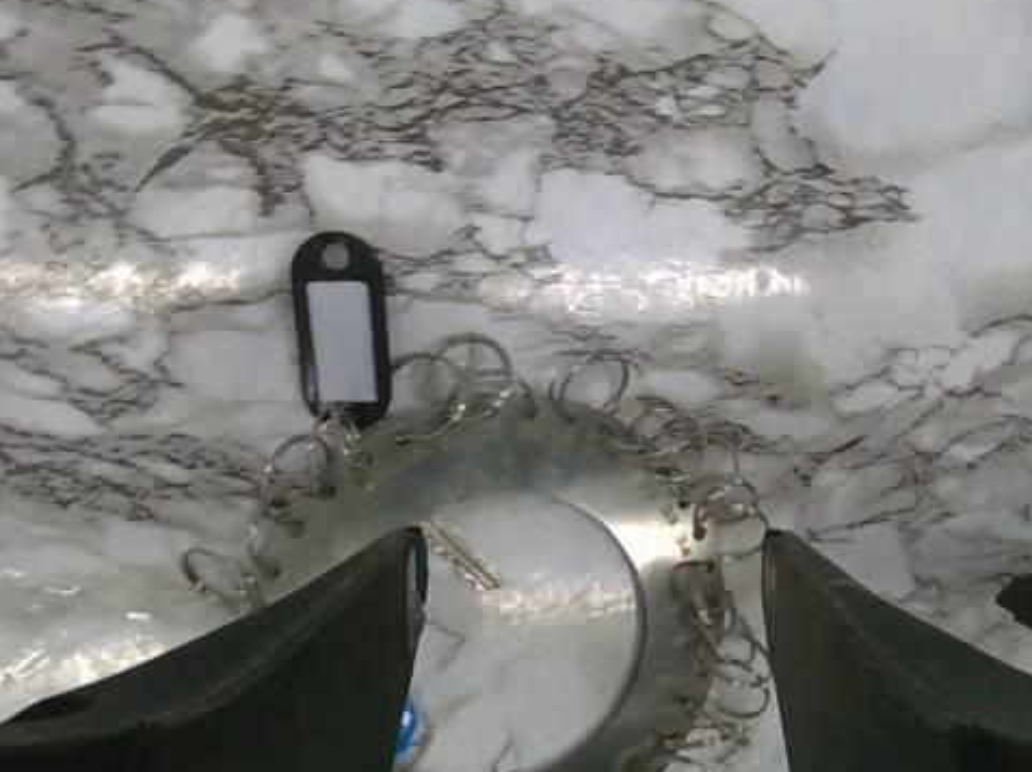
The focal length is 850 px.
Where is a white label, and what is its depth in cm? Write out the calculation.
Pixel: (340, 303)
Edges: (337, 282), (346, 403)
Apparent size = √((346 − 337)² + (403 − 282)²) = 121 px
True size ≈ 2.9 cm
Distance from the camera = focal length × true size ÷ apparent size = 850 × 2.9 ÷ 121 = 20.4 cm
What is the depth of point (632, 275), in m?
0.24
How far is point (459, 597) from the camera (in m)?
0.23
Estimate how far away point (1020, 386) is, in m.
0.30
